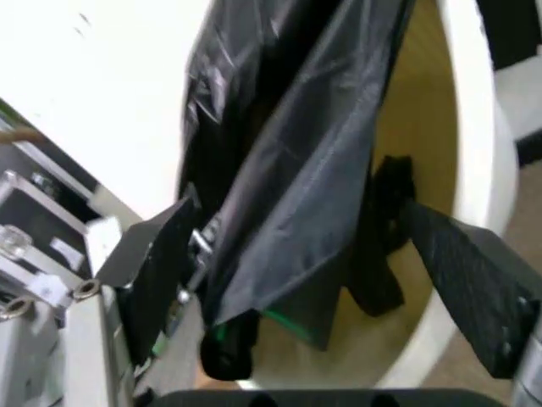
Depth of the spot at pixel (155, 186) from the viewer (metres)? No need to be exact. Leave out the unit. 0.73
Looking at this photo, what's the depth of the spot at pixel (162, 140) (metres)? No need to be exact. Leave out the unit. 0.64
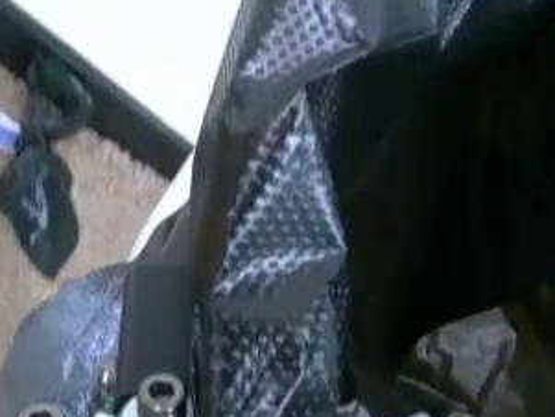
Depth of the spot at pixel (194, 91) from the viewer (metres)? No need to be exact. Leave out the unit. 0.53
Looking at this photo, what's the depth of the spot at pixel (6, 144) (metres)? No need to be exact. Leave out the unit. 0.46
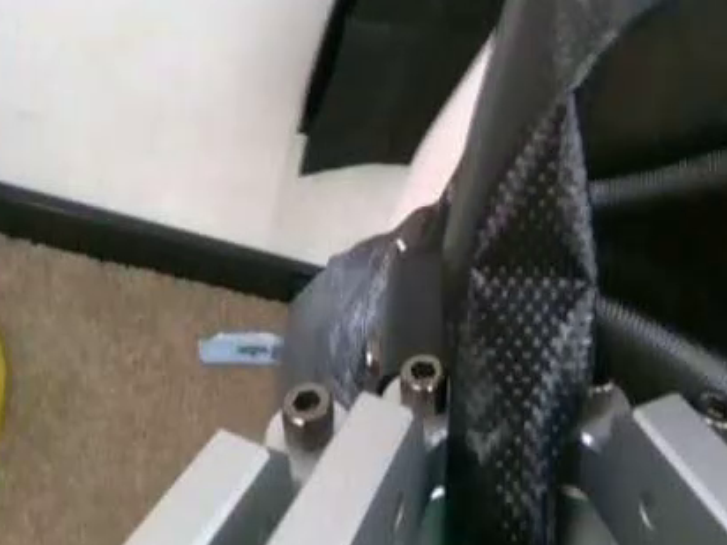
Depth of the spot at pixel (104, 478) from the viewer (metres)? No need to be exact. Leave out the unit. 0.51
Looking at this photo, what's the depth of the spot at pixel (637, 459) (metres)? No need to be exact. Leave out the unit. 0.08
